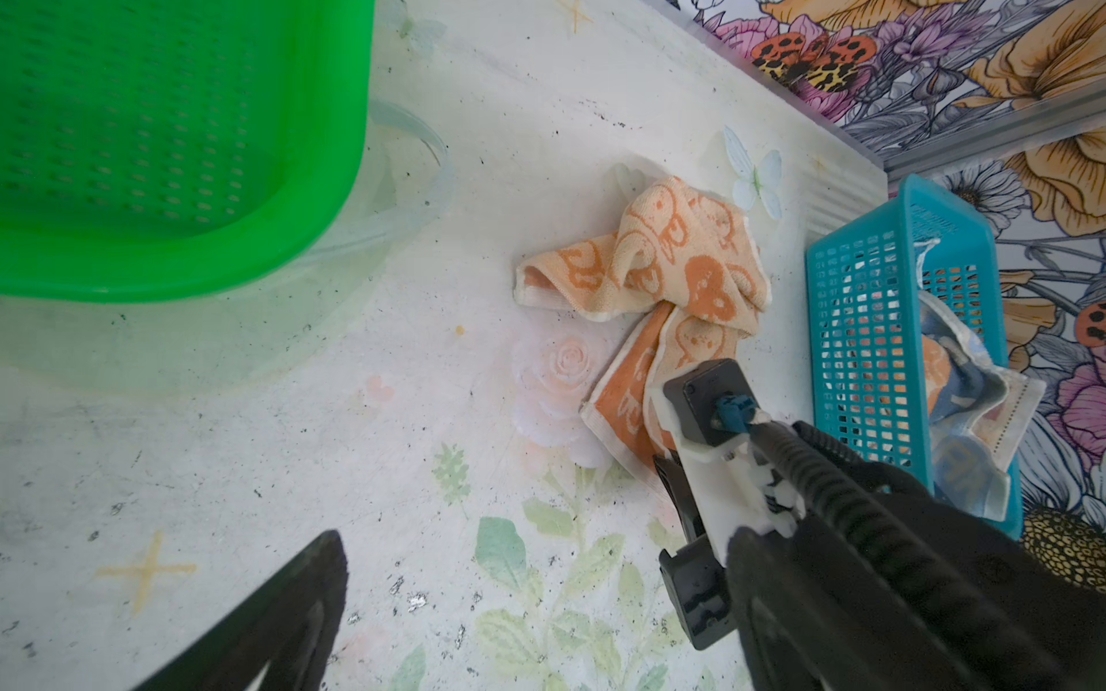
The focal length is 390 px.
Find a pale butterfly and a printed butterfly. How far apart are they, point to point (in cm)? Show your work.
Pale butterfly: at (758, 178), depth ~ 42.8 cm
Printed butterfly: at (789, 56), depth ~ 46.3 cm
Offset in the image plane ~ 16.1 cm
Depth offset = 46.3 - 42.8 = 3.5 cm
Distance = sqrt(offset in the image plane**2 + depth offset**2) = sqrt(16.1**2 + 3.5**2) = 16.5 cm
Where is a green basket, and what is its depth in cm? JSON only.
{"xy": [182, 116], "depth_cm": 18.7}
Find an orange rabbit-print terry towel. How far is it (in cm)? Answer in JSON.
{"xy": [677, 267], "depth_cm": 30.4}
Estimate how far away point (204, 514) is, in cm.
18.4
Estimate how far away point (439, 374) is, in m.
0.24
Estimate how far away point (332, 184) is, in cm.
13.6
